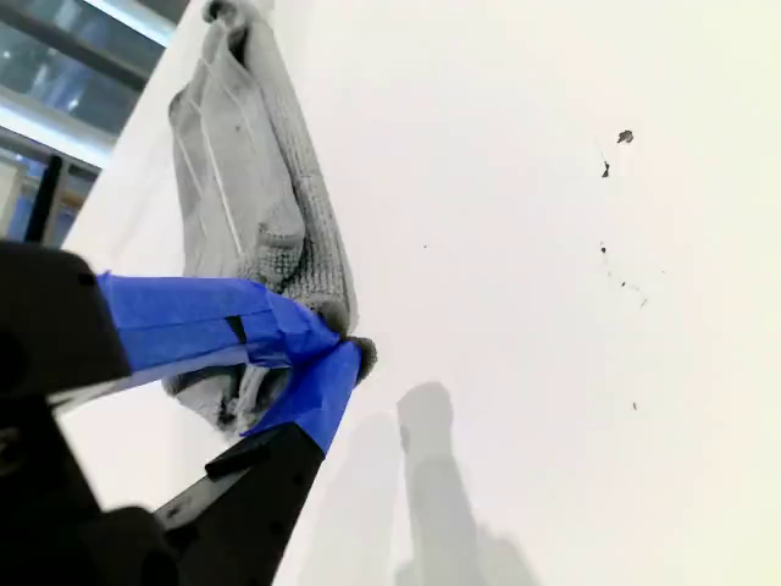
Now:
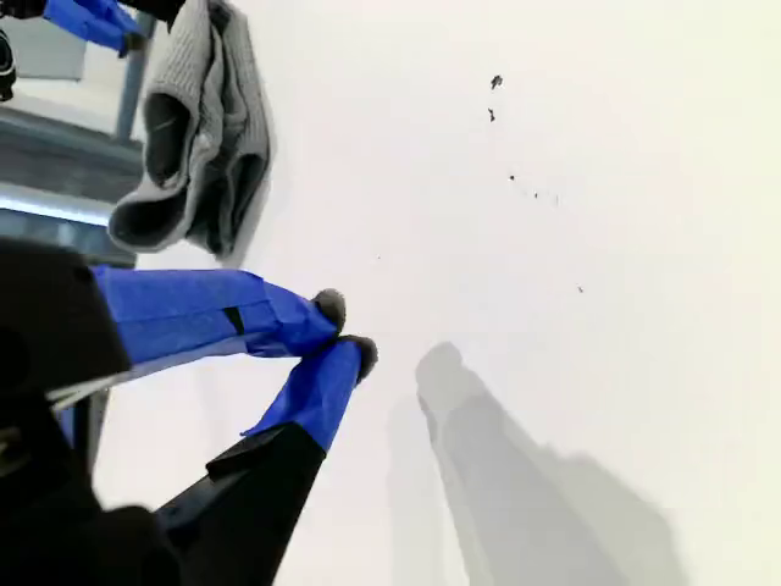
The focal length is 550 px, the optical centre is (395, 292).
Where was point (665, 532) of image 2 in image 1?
out of view
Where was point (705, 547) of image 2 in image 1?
out of view
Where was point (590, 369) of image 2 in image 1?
[614, 486]
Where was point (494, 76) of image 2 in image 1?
[624, 130]
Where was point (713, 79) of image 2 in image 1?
out of view
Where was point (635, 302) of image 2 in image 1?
[688, 450]
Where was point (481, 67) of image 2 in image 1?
[612, 110]
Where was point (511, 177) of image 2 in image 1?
[602, 249]
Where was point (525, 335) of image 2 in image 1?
[557, 415]
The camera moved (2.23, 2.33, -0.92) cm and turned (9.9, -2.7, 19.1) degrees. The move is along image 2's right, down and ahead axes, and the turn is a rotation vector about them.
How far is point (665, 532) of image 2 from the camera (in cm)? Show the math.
Match in image 1: out of view, so can't triangulate
Depth ≈ 9.2 cm
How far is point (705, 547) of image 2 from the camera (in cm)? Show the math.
Match in image 1: out of view, so can't triangulate
Depth ≈ 8.6 cm
